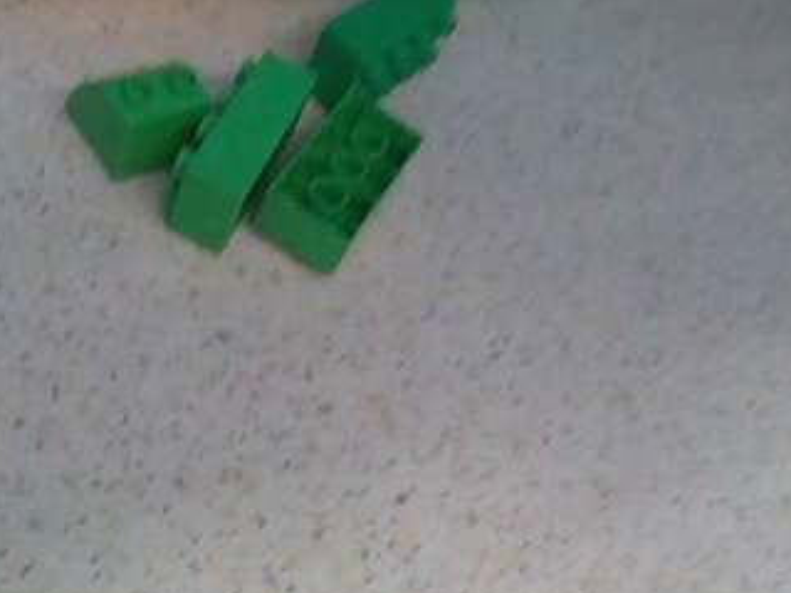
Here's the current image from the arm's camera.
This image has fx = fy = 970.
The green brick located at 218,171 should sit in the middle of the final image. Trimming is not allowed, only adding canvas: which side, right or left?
Left.
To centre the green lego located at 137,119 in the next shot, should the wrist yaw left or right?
Left.
